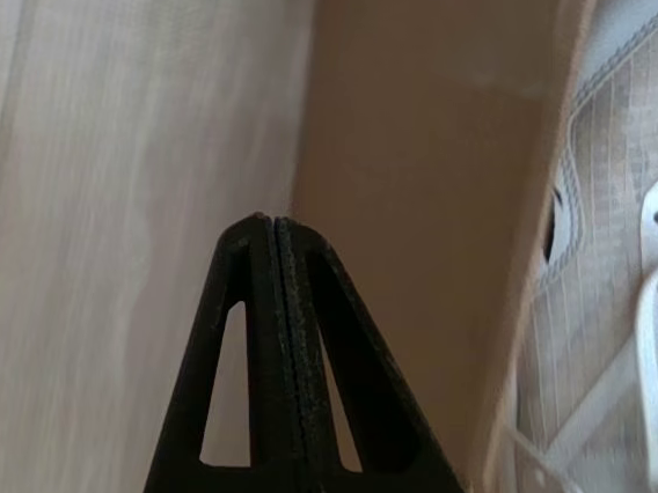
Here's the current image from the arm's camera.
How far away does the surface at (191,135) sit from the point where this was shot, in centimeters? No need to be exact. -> approx. 25 cm
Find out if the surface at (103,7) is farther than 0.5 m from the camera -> nope
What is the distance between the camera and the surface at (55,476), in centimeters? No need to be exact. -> approx. 26 cm
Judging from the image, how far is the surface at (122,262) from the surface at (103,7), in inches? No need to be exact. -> approx. 3 in
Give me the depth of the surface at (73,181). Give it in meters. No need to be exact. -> approx. 0.24 m
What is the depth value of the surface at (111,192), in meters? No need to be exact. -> approx. 0.24 m
